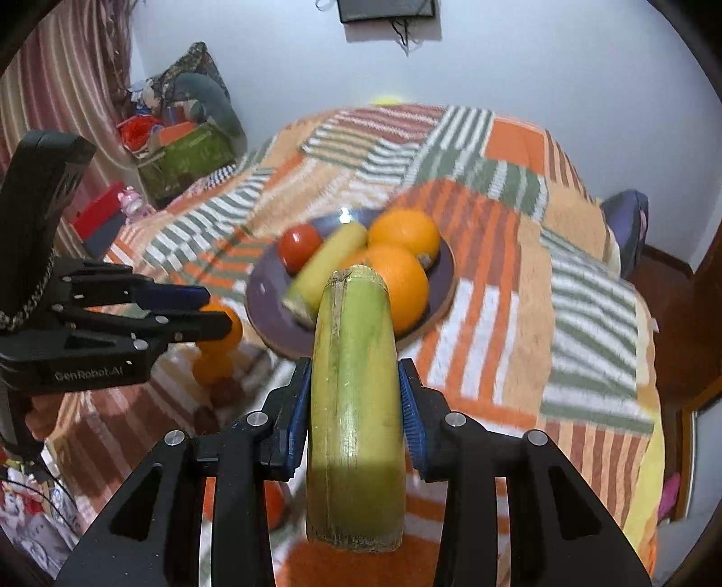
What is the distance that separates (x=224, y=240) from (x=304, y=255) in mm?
144

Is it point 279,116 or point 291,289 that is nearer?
point 291,289

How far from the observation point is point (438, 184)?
12.99 inches

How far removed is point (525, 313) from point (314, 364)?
0.575ft

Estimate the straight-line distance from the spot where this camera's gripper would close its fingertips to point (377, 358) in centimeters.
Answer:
3.6

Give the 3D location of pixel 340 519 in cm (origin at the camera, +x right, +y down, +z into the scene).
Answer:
(-0.3, 6.3, 6.2)

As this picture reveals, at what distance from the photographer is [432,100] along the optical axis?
3.095 feet

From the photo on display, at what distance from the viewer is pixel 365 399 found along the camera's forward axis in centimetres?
8.6

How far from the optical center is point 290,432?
7.3cm

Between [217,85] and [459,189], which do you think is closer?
[459,189]

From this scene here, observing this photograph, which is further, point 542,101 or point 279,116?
point 279,116

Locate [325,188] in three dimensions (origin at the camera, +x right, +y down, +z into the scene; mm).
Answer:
(-41, -165, 390)

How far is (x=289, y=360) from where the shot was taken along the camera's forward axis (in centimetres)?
20.4

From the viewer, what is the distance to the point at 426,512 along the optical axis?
118 millimetres

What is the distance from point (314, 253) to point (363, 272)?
5.46 inches

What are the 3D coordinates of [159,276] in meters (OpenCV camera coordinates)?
(-0.240, -0.029, 0.286)

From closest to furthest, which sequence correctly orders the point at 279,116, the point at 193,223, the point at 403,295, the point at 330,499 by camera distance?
the point at 330,499 → the point at 403,295 → the point at 193,223 → the point at 279,116

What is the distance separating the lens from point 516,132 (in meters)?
0.407

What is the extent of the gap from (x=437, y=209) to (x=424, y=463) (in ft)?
1.017

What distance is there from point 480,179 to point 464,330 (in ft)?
0.810

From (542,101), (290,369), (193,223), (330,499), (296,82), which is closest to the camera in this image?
(330,499)

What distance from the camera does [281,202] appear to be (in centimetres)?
35.8

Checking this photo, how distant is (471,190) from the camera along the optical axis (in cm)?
32.5

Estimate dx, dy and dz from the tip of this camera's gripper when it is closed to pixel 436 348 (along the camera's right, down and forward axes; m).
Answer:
(0.057, -0.002, 0.057)

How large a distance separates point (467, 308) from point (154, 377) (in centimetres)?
27.9

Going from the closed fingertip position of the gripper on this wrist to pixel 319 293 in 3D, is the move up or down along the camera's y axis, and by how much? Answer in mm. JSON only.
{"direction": "up", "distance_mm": 41}

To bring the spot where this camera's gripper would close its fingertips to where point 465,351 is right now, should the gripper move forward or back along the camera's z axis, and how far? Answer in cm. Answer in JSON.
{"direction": "forward", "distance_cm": 5.3}
